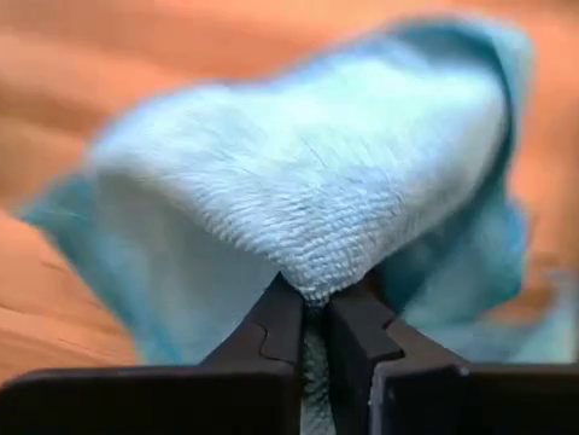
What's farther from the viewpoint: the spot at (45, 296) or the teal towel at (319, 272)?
spot at (45, 296)
